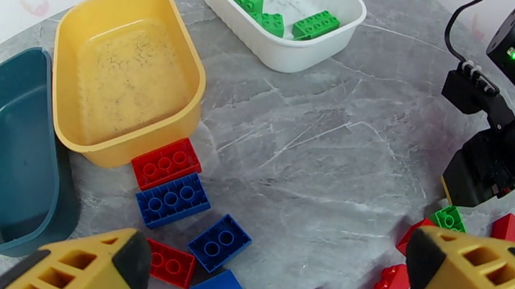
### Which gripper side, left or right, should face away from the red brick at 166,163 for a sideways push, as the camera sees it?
Right.

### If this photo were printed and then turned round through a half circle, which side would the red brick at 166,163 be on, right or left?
Right.

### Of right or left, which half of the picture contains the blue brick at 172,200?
Left.

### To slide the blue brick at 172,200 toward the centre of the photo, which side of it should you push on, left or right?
Left.

